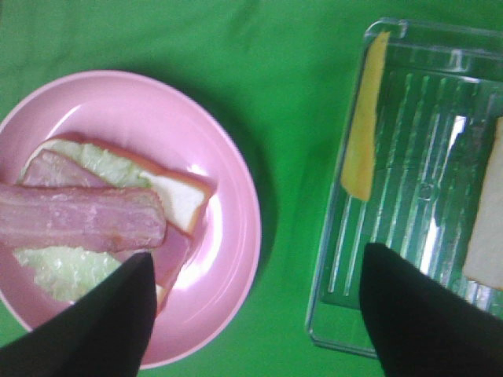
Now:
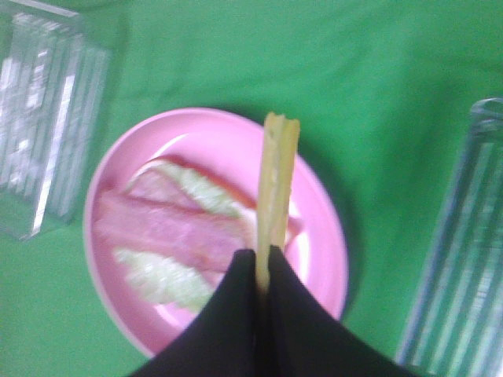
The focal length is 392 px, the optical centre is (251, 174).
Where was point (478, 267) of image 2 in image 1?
[379, 186]
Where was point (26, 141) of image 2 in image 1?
out of view
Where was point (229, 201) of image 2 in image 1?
[138, 171]
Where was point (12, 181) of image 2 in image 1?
out of view
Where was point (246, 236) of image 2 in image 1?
[161, 205]
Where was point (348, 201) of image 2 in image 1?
[258, 148]
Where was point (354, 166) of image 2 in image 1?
[258, 113]
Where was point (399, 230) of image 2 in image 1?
[308, 167]
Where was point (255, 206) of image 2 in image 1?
[166, 172]
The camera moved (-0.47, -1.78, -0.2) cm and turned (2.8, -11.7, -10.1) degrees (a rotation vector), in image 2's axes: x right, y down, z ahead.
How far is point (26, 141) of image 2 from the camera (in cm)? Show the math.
Match in image 1: out of view, so can't triangulate
Estimated depth ≈ 37.5 cm
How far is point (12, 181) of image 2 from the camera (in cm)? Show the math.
Match in image 1: out of view, so can't triangulate
Estimated depth ≈ 38.2 cm
